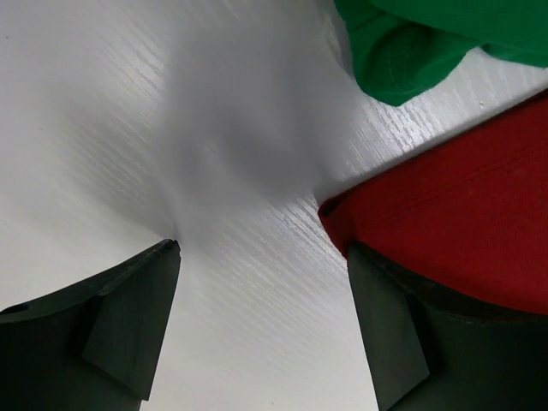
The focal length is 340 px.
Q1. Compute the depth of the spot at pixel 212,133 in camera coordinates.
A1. 127 mm

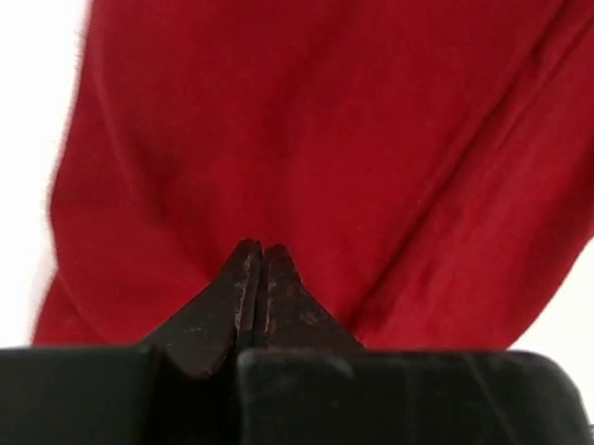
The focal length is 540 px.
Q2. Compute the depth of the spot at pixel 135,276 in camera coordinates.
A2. 183 mm

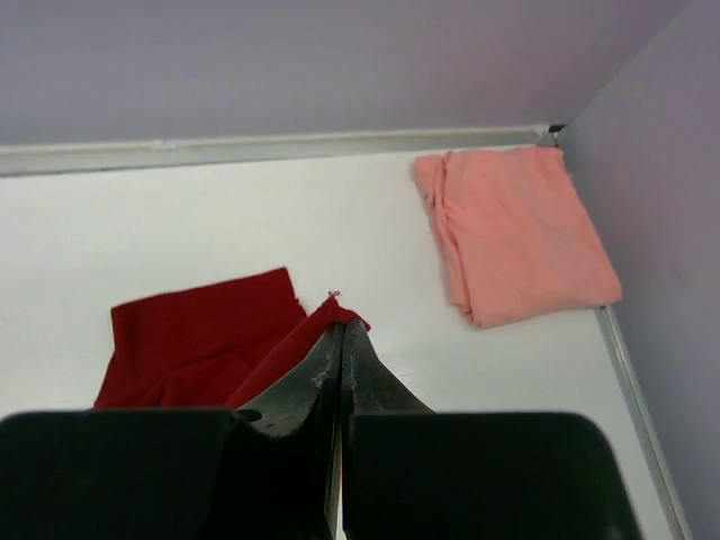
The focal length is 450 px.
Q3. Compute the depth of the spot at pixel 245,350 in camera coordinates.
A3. 449 mm

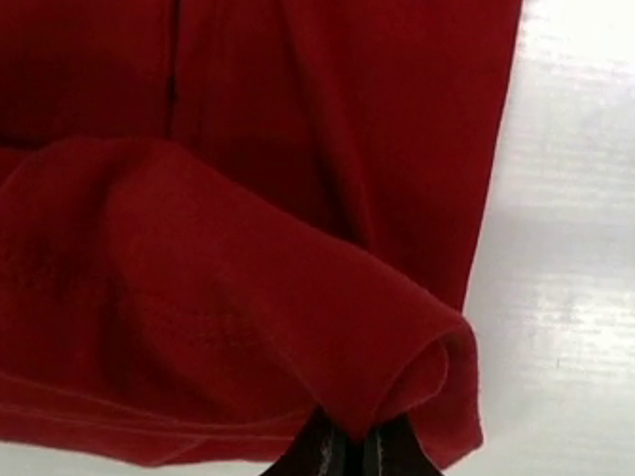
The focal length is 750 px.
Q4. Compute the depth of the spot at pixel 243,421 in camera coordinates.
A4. 162 mm

